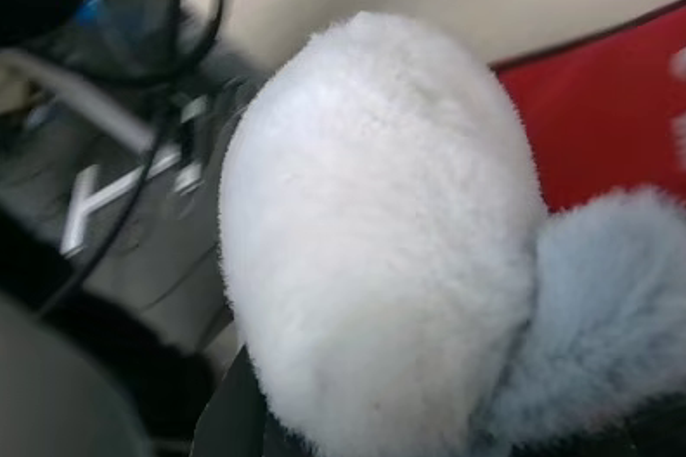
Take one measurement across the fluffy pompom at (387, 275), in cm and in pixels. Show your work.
True span ≈ 4.4 cm
Opposite edges: (236, 129), (555, 439)
Span in pixels = sqrt((555 - 236)^2 + (439 - 129)^2) = 445 px
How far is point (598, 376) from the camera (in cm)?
5.8
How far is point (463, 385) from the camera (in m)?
0.059
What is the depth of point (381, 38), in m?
0.072
